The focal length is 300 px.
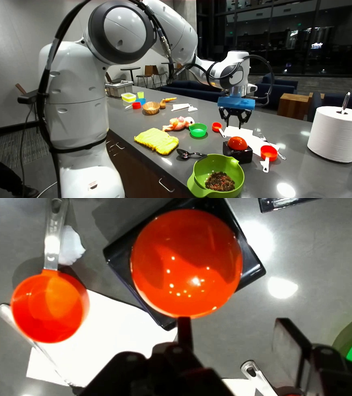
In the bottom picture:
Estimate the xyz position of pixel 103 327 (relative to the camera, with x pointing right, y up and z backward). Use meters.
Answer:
(-0.088, -0.037, -0.361)

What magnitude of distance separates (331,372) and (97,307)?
289mm

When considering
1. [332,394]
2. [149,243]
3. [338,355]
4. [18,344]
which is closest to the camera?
[332,394]

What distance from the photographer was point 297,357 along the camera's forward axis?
0.14 m

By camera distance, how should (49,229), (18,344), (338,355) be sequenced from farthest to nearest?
1. (18,344)
2. (49,229)
3. (338,355)

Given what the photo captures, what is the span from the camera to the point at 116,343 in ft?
1.22

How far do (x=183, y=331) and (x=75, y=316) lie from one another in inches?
8.84

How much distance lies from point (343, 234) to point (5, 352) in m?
0.43

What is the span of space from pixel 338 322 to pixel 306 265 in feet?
0.29

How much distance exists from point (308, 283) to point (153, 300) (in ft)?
0.65

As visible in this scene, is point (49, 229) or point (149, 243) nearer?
point (149, 243)

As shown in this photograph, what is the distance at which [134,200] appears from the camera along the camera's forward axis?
11.90 inches

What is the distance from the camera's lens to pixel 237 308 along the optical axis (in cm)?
34.9

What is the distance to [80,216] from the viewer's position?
310mm

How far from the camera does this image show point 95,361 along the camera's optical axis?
384 mm

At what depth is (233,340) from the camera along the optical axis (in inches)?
14.46

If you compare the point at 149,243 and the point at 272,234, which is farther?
the point at 272,234

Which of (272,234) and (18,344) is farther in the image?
(18,344)

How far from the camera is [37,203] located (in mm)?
306

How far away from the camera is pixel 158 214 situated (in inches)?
9.16

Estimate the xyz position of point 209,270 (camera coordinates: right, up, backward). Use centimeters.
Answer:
(2.4, 1.9, -21.4)

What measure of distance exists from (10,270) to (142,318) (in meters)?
0.16

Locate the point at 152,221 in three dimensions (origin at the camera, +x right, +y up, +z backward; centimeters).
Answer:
(-1.8, 5.7, -22.6)
